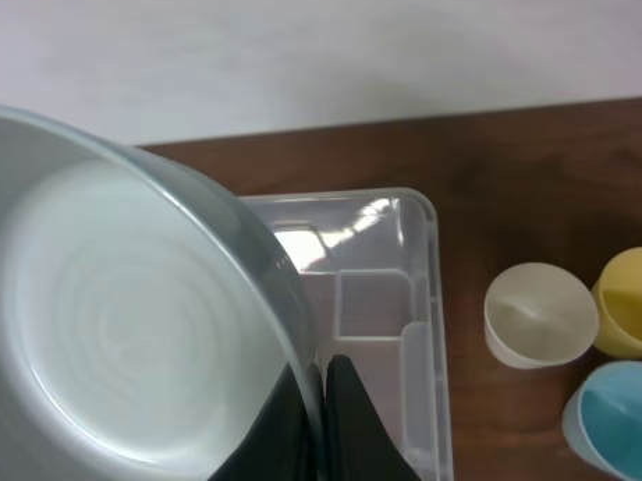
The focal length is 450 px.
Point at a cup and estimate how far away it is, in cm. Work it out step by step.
Position in the image: (539, 308)
Edges: (541, 264), (541, 365)
Size in pixels = 365 - 264 = 101 px
True size ≈ 7.5 cm
Depth = focal length * true size / size in pixels = 450 * 7.5 / 101 = 33.4 cm
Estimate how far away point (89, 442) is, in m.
0.156
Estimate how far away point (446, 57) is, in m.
0.440
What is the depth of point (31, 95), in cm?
50.4
